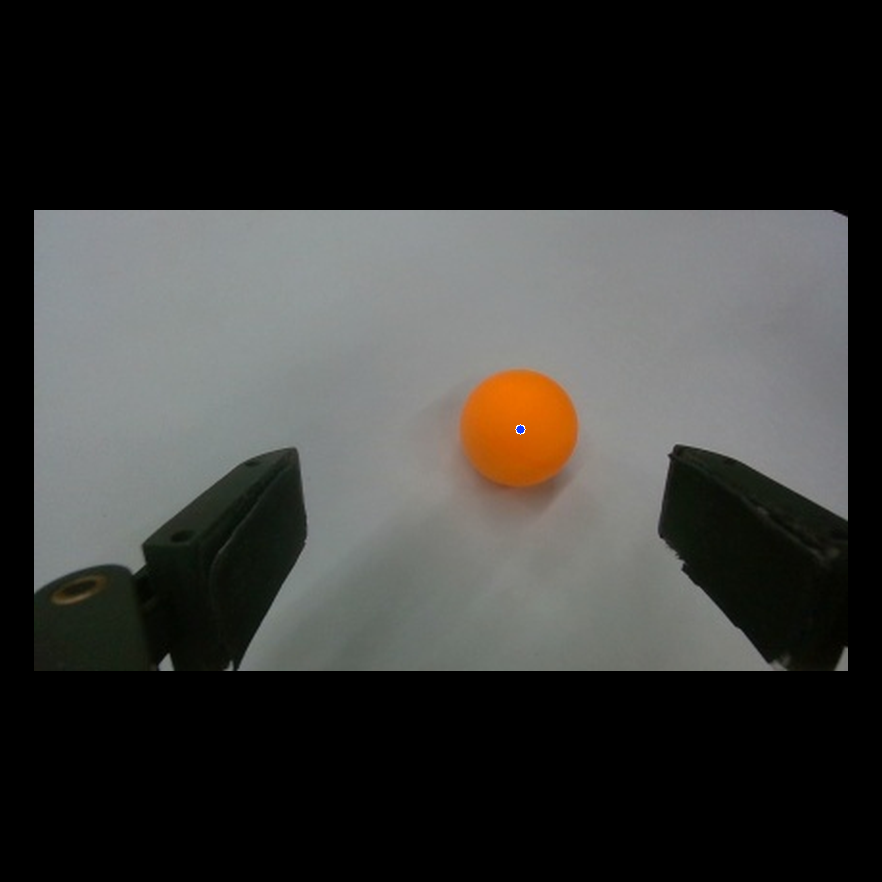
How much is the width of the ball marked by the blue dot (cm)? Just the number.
3.8
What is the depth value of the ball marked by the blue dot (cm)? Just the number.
12.8
